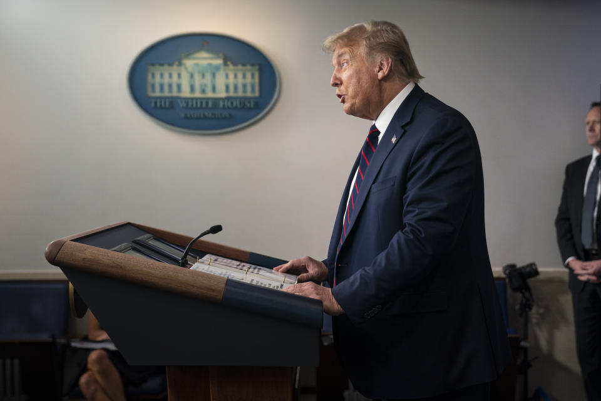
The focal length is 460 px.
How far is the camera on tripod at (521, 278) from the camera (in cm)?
300.2
